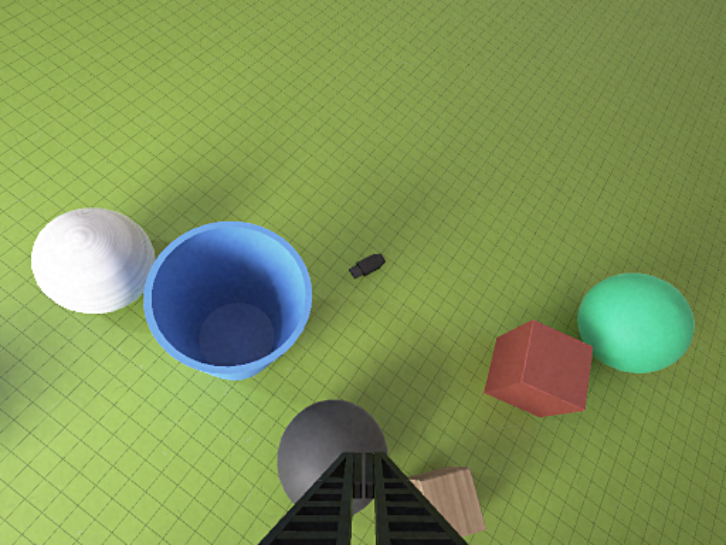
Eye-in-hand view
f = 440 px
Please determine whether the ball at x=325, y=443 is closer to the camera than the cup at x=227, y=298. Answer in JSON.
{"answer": true}
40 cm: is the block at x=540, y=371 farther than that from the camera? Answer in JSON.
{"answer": false}
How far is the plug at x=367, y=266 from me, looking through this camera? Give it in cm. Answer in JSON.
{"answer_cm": 29.8}
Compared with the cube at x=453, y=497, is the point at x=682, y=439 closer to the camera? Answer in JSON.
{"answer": false}
